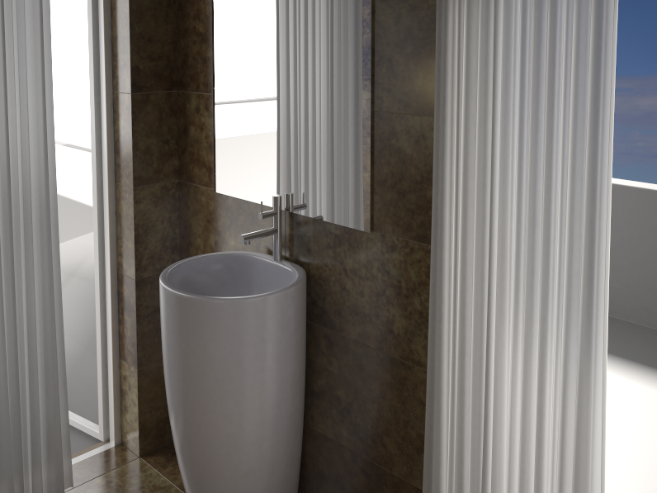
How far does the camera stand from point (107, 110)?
8.83 ft

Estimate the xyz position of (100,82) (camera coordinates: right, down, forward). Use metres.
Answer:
(-0.89, -0.63, 2.70)

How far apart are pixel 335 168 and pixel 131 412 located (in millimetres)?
1432

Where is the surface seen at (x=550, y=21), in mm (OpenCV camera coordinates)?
(509, -507, 1571)

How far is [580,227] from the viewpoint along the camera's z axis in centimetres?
167

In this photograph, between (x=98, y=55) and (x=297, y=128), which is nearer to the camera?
(x=297, y=128)

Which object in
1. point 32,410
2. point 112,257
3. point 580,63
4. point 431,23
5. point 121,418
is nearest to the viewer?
point 580,63

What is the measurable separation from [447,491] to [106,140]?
66.4 inches

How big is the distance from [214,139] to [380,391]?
3.42 feet

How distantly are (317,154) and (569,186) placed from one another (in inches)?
33.2

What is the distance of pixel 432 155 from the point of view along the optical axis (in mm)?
1933

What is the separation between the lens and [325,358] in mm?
2414

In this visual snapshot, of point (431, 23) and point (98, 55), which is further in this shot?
point (98, 55)

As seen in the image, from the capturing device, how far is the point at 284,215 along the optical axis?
2.42 metres

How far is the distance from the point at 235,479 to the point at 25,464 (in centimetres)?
83

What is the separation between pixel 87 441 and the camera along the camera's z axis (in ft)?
10.4

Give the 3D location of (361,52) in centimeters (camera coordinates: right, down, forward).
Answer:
(10, -56, 202)

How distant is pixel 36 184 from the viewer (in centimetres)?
240

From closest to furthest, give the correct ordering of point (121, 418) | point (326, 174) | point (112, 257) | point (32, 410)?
1. point (326, 174)
2. point (32, 410)
3. point (112, 257)
4. point (121, 418)

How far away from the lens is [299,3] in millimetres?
2150

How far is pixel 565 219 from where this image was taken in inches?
66.6

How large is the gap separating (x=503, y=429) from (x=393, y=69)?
97cm

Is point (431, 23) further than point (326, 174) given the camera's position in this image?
No
